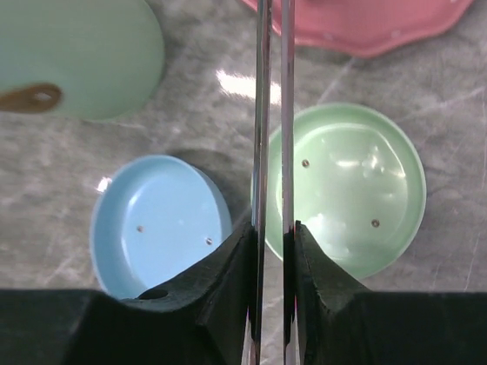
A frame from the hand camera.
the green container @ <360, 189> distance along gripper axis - 7 cm
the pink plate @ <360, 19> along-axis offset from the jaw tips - 15 cm
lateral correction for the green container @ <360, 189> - right
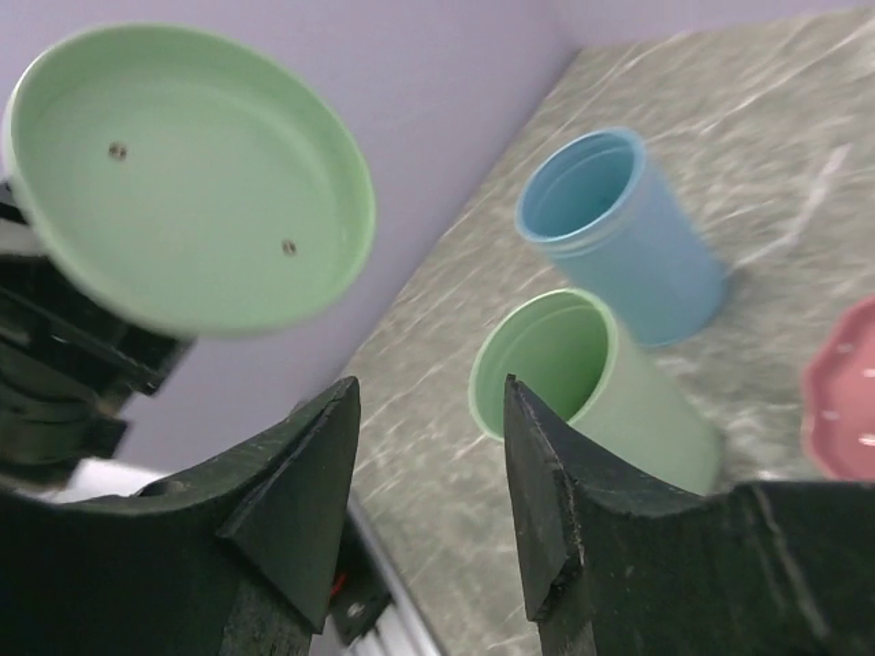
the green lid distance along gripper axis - 7 cm
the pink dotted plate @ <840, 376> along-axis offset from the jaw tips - 12 cm
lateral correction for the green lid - left
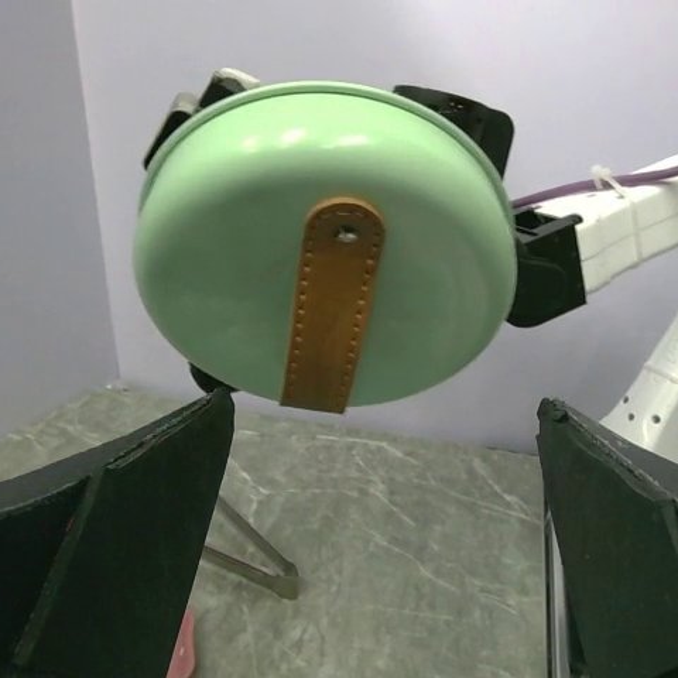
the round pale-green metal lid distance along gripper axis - 2 cm
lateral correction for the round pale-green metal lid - left
